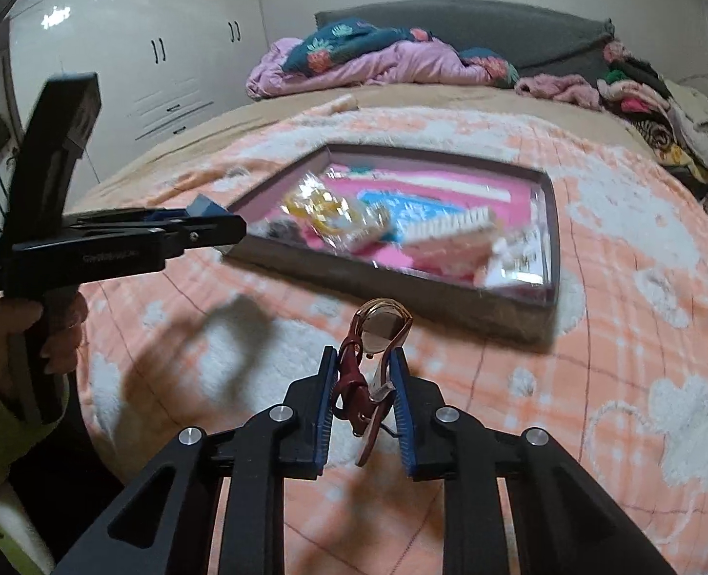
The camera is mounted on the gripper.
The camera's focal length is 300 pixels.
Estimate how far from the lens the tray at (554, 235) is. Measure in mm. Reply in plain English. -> About 200 mm from the camera.
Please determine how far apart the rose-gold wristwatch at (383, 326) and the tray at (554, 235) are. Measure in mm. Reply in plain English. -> I get 171 mm.
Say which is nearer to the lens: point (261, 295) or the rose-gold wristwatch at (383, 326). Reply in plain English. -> Pretty sure it's the rose-gold wristwatch at (383, 326).
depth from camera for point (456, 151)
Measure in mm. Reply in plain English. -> Close to 426 mm.
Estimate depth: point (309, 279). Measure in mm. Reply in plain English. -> Somewhere near 240 mm.
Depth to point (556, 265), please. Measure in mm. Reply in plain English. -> Somewhere near 172 mm.
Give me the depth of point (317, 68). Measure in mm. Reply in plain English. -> Close to 1246 mm.
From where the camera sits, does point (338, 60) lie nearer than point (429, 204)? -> No
